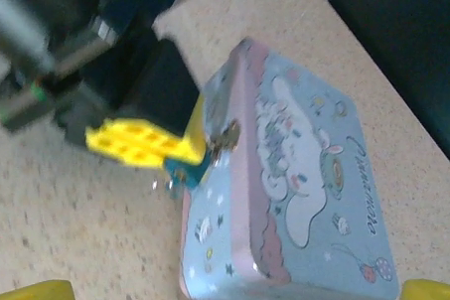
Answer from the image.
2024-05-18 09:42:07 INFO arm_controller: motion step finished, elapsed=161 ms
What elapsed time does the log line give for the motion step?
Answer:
The log line gives an elapsed time of 161 ms.
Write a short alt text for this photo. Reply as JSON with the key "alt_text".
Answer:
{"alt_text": "A robot gripper with a yellow tip reaches the clasp of a pastel cartoon box on a speckled surface."}
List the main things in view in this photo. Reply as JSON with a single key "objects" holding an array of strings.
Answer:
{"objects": ["pastel box with cartoon pictures", "metal clasp", "small teal object", "black and yellow robot gripper", "speckled surface"]}
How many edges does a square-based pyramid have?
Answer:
Eight edges
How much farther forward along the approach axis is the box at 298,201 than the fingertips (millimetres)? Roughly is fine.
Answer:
134
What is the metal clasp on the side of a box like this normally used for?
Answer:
It is used to keep the lid shut.
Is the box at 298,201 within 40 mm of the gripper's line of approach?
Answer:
no
